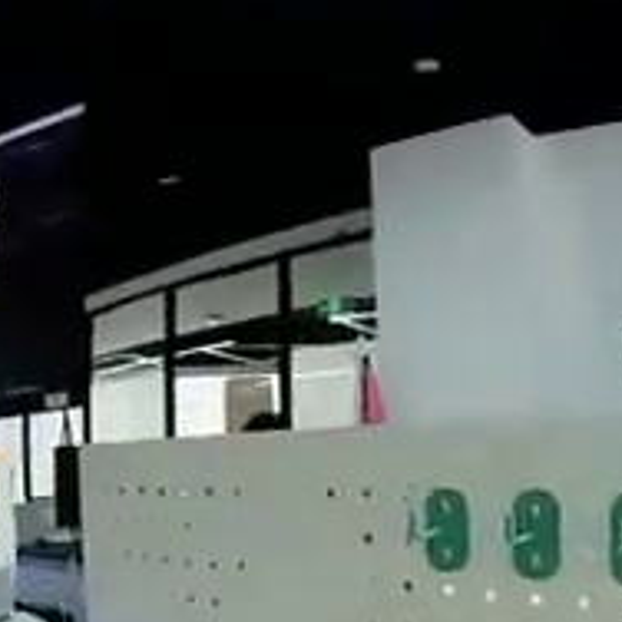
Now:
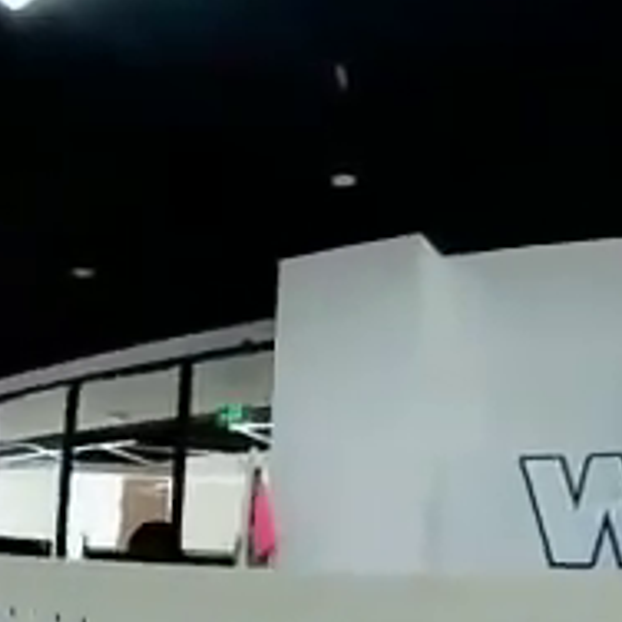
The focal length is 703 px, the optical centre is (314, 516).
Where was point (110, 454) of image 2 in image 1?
[212, 356]
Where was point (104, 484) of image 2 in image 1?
[207, 387]
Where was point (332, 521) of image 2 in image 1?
[445, 403]
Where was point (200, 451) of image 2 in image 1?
[304, 345]
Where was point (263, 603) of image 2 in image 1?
[449, 456]
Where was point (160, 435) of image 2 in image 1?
[261, 332]
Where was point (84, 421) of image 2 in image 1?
[183, 326]
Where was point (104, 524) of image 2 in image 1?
[210, 425]
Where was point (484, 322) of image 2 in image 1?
[582, 199]
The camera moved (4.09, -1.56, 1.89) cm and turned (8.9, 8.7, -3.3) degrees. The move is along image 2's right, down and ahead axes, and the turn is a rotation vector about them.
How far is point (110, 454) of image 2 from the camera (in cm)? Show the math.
Match in image 1: (212, 356)
Lens distortion: small
With the camera's turn undone = (212, 356) rotated by (-8.9, -8.7, 3.3) degrees = (110, 456)
Shift in y = 456 - 454 = 2 px, too small to triangulate
Estimated depth ≈ 462.4 cm
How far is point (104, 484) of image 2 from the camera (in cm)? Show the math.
Match in image 1: (207, 387)
Lens distortion: too large to triangulate
Estimated depth ≈ 461.5 cm
